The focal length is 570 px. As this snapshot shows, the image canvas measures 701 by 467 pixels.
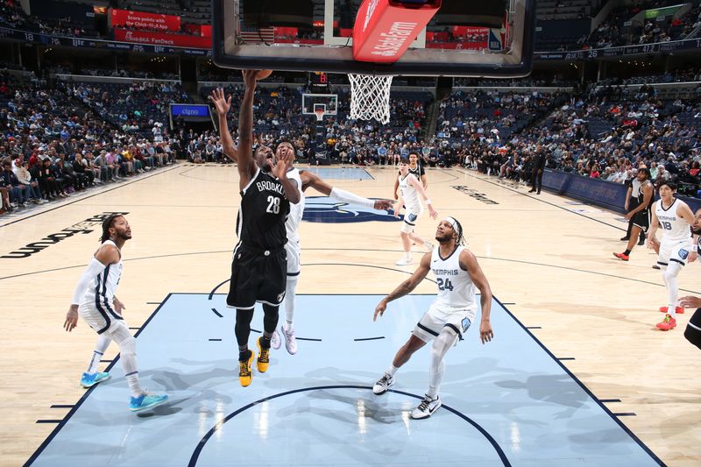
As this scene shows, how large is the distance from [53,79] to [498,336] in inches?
1435

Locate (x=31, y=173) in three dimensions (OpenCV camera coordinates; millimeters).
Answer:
(-8682, -1620, 15375)

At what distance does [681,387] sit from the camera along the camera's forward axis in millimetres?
5445

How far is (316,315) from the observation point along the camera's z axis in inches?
283

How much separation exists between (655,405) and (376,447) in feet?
8.76

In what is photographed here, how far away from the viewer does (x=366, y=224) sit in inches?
539

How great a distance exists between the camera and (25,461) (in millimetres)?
3977

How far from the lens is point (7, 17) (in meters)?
32.4

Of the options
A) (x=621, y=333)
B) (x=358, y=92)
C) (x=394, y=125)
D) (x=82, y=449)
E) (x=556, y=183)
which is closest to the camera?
(x=82, y=449)

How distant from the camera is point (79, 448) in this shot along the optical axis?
4.14m

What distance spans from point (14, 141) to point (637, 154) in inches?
889

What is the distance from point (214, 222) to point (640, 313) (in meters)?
9.48

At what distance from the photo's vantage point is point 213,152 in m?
31.4

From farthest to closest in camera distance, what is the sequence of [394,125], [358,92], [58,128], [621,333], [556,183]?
[394,125] > [58,128] > [556,183] > [358,92] > [621,333]

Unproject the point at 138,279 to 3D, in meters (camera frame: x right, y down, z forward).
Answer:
(-3.23, 0.71, 8.64)

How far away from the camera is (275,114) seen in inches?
1462

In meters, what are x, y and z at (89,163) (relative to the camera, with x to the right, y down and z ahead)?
(-9.00, -2.42, 19.53)

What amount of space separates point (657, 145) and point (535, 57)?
17279mm

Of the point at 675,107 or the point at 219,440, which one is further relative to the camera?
the point at 675,107

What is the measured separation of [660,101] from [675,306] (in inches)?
984

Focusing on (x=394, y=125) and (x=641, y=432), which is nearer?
(x=641, y=432)

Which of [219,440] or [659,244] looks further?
[659,244]

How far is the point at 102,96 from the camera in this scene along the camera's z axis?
118 feet
